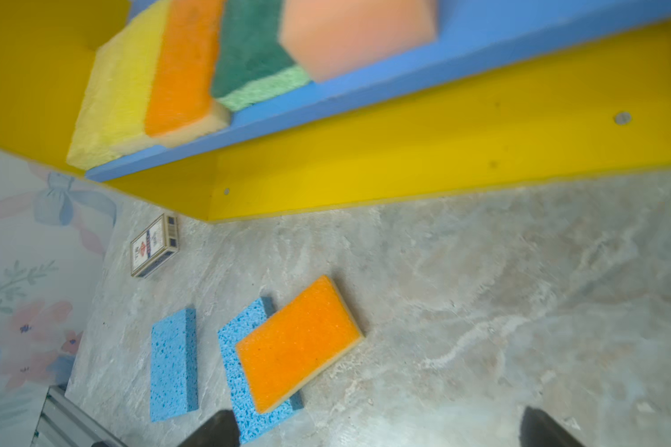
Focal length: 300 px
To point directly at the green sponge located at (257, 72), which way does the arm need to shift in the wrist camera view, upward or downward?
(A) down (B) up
B
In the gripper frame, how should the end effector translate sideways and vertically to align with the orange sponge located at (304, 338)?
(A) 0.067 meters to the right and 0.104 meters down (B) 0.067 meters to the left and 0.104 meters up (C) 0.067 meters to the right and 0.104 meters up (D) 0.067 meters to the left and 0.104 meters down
D
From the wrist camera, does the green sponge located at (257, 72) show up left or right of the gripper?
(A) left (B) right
A
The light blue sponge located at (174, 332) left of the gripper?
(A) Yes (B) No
A
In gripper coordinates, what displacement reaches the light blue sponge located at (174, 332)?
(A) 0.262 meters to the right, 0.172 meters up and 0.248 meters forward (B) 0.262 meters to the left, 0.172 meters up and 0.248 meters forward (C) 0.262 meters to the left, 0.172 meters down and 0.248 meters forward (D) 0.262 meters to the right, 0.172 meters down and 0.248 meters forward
C
